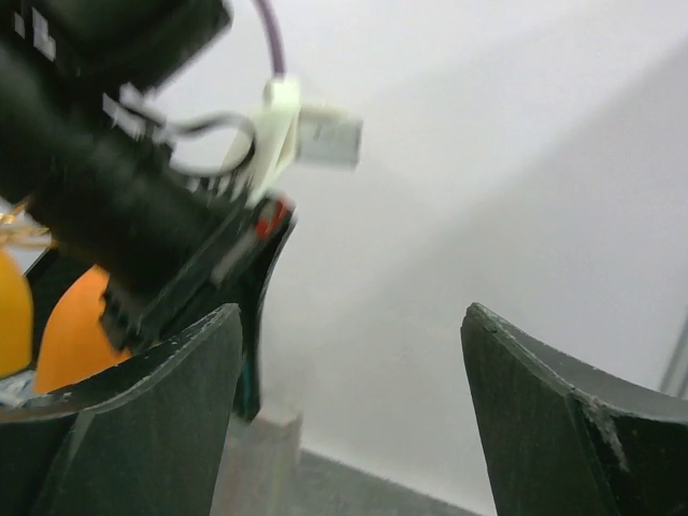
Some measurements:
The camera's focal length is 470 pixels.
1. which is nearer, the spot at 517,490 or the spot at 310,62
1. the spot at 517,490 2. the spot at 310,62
1
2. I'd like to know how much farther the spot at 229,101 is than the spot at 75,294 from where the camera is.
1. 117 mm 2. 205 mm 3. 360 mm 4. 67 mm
3
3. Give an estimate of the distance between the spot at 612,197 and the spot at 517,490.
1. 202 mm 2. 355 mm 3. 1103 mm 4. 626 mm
4
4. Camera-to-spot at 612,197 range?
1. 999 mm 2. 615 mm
2
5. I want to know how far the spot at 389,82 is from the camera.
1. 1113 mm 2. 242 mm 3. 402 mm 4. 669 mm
4
